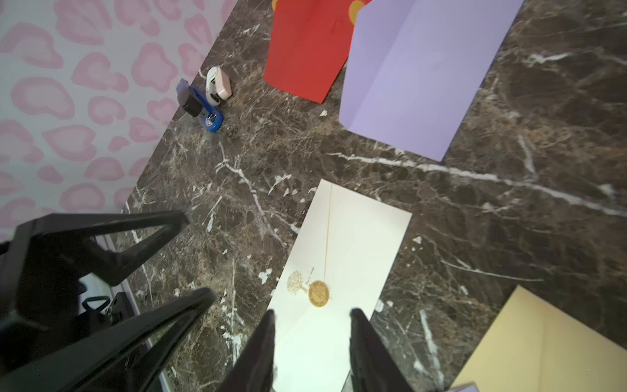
### To list the yellow envelope at pixel (538, 351) ahead of the lilac envelope at pixel (423, 45) when naming things across the image from one edge to the other, which edge, right or left, do you begin at?
right

### If you pull the yellow envelope at pixel (538, 351) toward the centre of the photo, on which side of it are you, right or left?
left

### Taking the top-left corner as the origin, which would have the maximum y pixel coordinate, the yellow envelope at pixel (538, 351) or the lilac envelope at pixel (423, 45)?
the yellow envelope

### If I draw an arrow from the lilac envelope at pixel (423, 45) to the gripper, does it point left or right?
left

